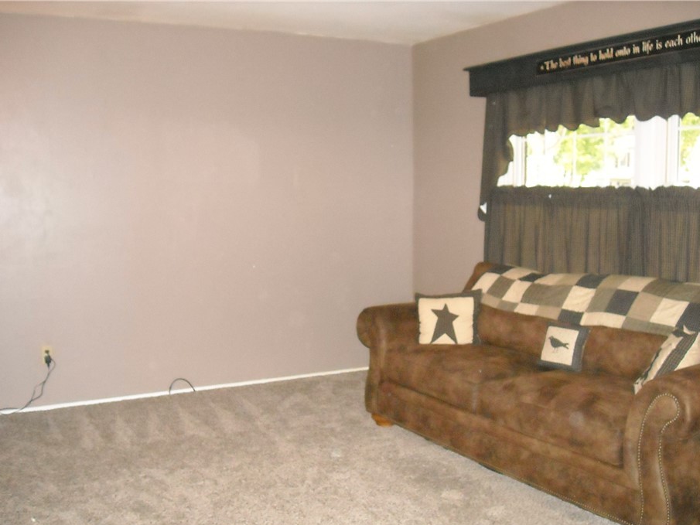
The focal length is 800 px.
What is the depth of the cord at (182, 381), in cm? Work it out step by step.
Edges: (167, 391), (196, 389)
Actual size ≈ 19.5 cm
Size in the image = √((196 - 167)² + (391 - 389)²) = 29 px
Depth = focal length × actual size / size in the image = 800 × 19.5 / 29 = 537.9 cm
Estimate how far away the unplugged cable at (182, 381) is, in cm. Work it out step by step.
Edges: (167, 391), (196, 389)
Actual size ≈ 19.6 cm
Size in the image = √((196 - 167)² + (391 - 389)²) = 29 px
Depth = focal length × actual size / size in the image = 800 × 19.6 / 29 = 540.7 cm
